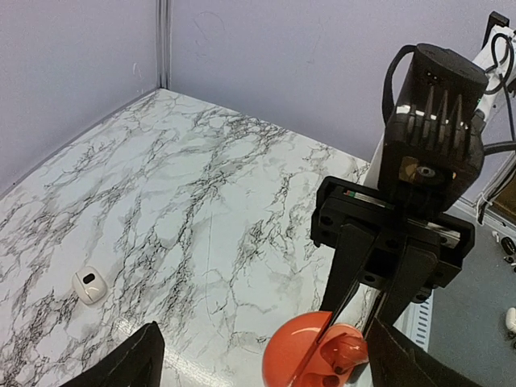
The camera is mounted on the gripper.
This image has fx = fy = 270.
(1) how far away is the small white pebble-shaped case @ [90, 286] from the camera in this shot
Solution: 0.307 m
(2) Side of the small white pebble-shaped case @ [90, 286] with respect to the end effector: left or right?
Solution: left
